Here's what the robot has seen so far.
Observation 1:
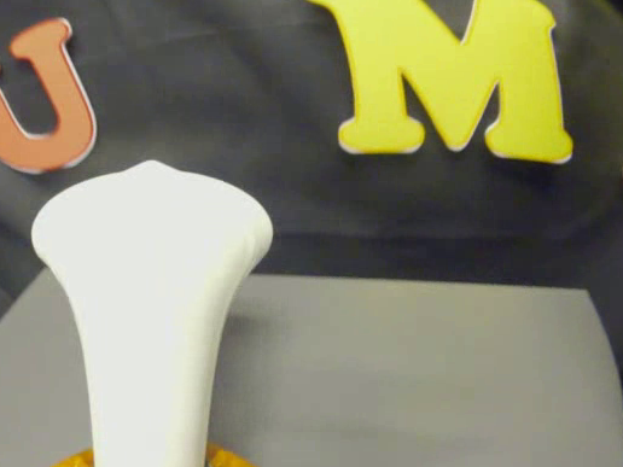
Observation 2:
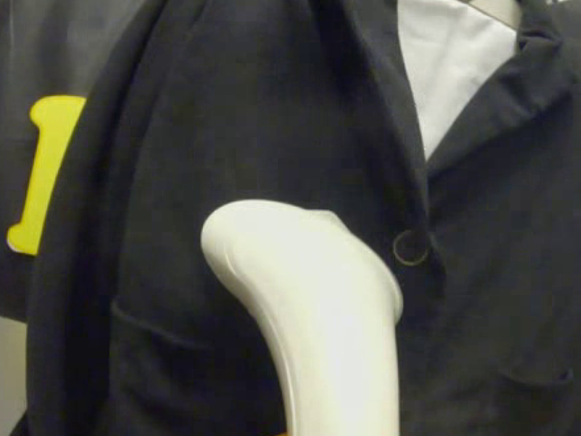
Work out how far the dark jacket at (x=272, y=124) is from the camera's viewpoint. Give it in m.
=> About 0.236 metres
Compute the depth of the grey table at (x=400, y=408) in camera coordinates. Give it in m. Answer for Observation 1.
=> About 0.233 metres
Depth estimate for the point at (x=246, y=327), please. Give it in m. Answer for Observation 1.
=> About 0.300 metres
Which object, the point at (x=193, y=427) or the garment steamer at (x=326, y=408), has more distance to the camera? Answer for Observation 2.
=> The point at (x=193, y=427)
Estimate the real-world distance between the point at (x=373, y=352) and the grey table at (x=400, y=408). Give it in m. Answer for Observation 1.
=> About 0.057 metres
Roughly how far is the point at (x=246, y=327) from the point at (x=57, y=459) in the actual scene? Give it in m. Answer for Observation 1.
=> About 0.185 metres
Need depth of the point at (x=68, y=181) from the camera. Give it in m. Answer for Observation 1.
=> About 0.582 metres
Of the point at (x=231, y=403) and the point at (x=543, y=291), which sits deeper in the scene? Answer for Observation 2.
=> The point at (x=543, y=291)
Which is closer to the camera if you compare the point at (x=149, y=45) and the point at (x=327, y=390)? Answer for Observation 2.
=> The point at (x=327, y=390)
